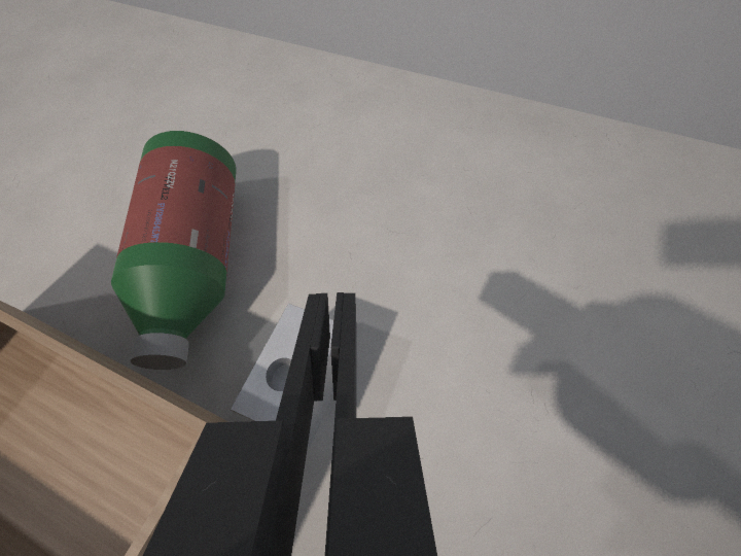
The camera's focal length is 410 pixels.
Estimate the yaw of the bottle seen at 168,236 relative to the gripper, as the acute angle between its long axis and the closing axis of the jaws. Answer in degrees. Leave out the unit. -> 87
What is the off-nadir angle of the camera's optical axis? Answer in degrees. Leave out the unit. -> 28
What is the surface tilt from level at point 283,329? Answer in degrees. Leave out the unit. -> 0
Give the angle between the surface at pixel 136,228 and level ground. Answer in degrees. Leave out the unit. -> 17
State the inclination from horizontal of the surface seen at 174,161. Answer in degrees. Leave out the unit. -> 13
